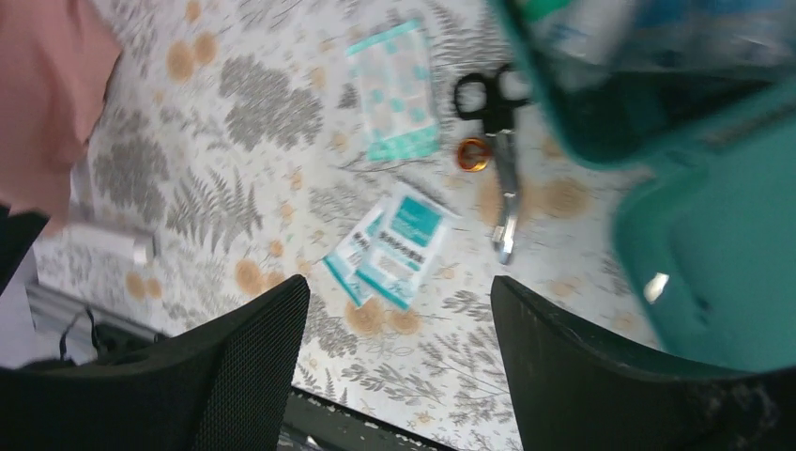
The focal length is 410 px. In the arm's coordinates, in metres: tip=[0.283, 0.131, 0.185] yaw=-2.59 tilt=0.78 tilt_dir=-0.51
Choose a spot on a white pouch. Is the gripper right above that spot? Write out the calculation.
White pouch: at (416, 225)
Where the gripper would land: (505, 209)
Error right in the picture ≈ -0.070 m
Error up in the picture ≈ -0.017 m
Picture right, in the arm's axes = (cos(yaw), sin(yaw)) = (cos(-2.59), sin(-2.59)) = (-0.852, -0.524)
Picture up, in the arm's axes = (-sin(yaw), cos(yaw)) = (0.524, -0.852)
Move = error right × picture right + error up × picture up = -0.070 × (-0.852, -0.524) + (-0.017) × (0.524, -0.852) = (0.051, 0.051) m
New position = tip + move = (0.283, 0.131) + (0.051, 0.051) = (0.334, 0.182) m
Length of the move = √(0.051² + 0.051²) = 0.072 m
Lined up (within 0.02 m)? 0.072 ≥ 0.02, so no
